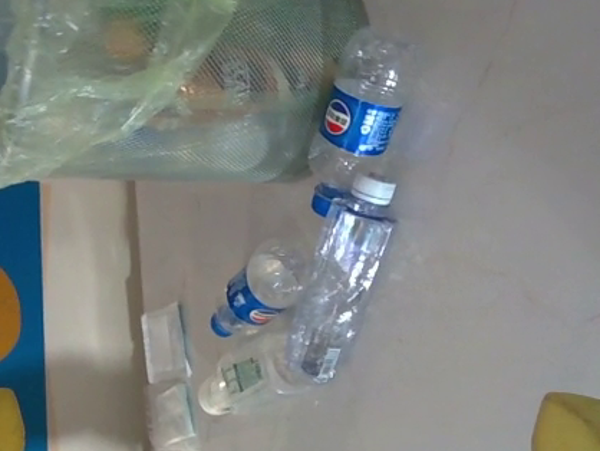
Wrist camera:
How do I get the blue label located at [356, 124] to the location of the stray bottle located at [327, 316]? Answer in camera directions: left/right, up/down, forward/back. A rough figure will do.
Left: 0.02 m, down: 0.15 m and forward: 0.02 m.
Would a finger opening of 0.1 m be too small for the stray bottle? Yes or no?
No.
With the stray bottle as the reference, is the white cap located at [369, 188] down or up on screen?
Up.
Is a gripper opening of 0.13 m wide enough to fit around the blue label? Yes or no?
Yes.
